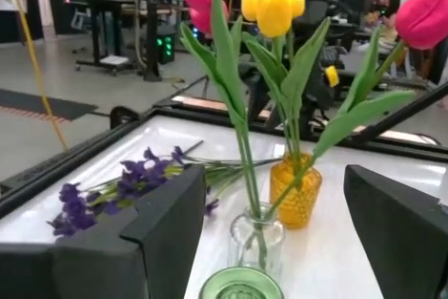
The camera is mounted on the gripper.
Image up/down needed from the tool axis for the pink tulip seen at (x=432, y=13): up
the green vase sideways correction: left by 1.7 cm
the pink tulip seen at (x=432, y=13) lateral position vs fingertips: right by 10.7 cm
